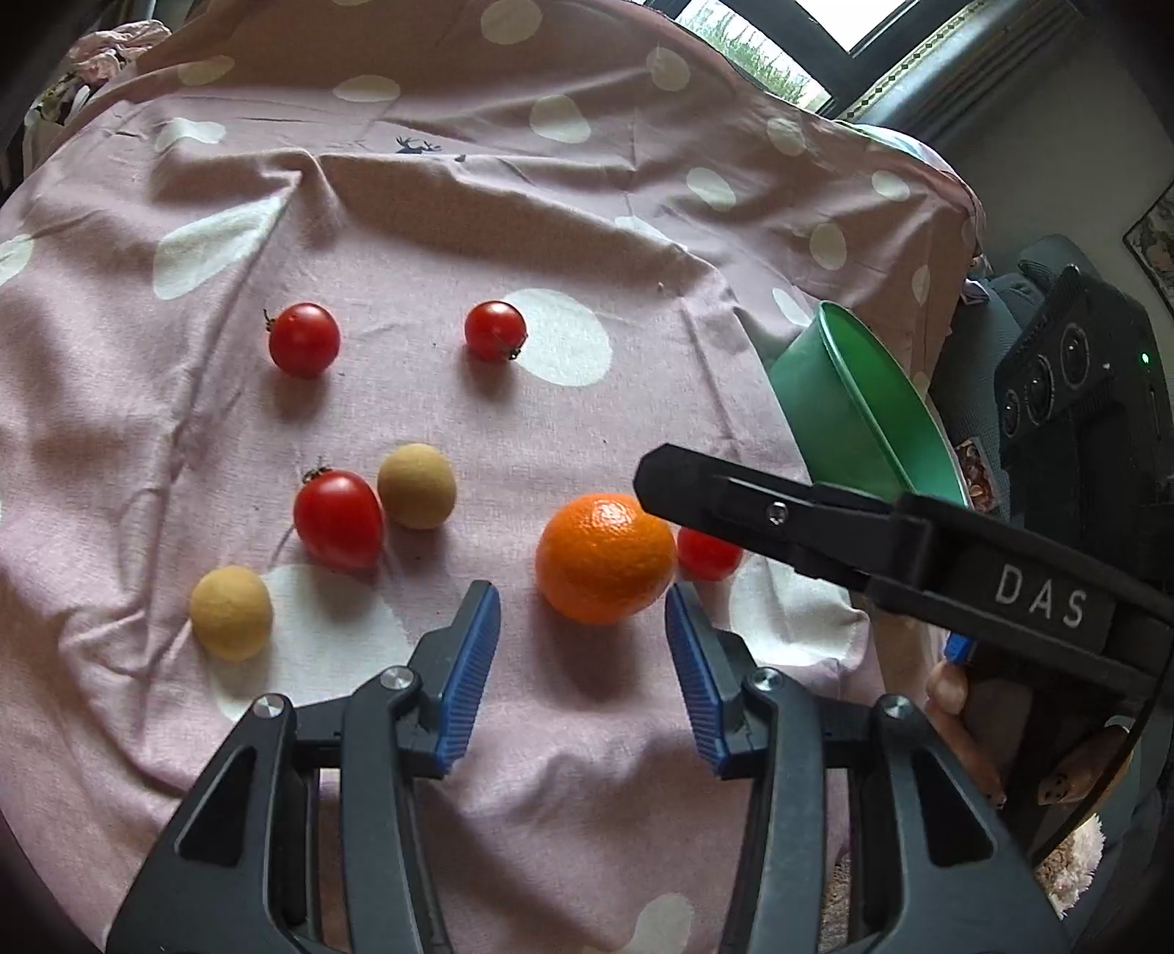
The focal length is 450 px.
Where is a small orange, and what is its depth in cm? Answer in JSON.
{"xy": [605, 558], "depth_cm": 12.9}
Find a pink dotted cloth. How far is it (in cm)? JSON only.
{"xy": [389, 164], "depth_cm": 18.6}
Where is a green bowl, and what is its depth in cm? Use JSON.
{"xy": [866, 432], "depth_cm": 19.6}
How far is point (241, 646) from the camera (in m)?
0.09
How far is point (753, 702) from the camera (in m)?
0.07
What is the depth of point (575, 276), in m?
0.26
